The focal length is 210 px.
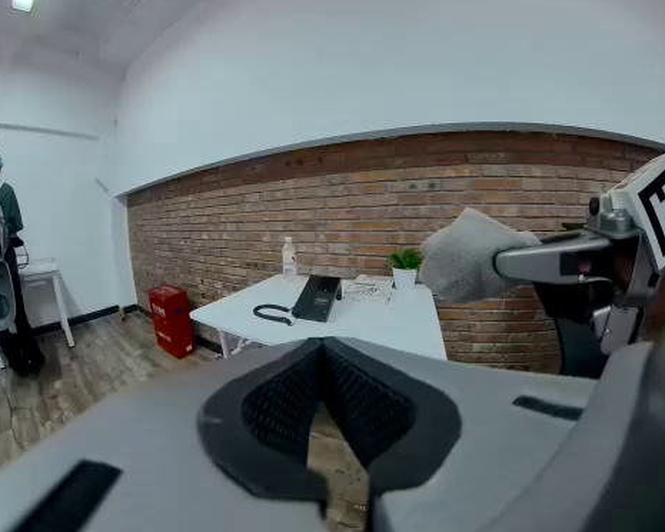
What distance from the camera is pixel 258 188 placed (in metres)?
1.182

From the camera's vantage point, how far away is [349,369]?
91 mm

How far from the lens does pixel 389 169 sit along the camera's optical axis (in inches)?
36.36

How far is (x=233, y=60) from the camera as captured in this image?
895 mm

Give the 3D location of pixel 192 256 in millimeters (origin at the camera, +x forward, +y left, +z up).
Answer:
(1522, 1110, 48)

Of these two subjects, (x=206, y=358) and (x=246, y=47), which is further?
(x=206, y=358)

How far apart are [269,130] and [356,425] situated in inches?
46.14

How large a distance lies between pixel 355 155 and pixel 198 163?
1007mm

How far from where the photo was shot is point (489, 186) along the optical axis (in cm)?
79.4

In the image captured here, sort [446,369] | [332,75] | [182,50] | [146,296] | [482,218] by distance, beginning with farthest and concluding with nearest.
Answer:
1. [146,296]
2. [182,50]
3. [332,75]
4. [482,218]
5. [446,369]

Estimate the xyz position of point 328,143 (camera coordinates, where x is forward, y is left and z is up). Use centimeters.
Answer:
(92.6, 1.5, 58.2)

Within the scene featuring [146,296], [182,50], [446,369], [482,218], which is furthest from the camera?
[146,296]

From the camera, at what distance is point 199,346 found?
170.3 centimetres

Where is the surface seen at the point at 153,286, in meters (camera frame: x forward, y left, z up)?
(1.878, 1.870, -0.280)

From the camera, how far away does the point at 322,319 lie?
661 mm

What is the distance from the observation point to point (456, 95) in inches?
24.78

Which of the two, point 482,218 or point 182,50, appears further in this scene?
point 182,50

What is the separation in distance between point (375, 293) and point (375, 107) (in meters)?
0.760

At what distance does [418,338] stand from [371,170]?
754mm

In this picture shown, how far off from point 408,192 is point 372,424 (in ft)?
3.245

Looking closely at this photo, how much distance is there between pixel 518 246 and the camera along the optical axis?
0.174m

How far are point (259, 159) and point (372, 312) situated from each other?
3.463 ft

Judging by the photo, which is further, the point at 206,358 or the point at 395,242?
the point at 206,358
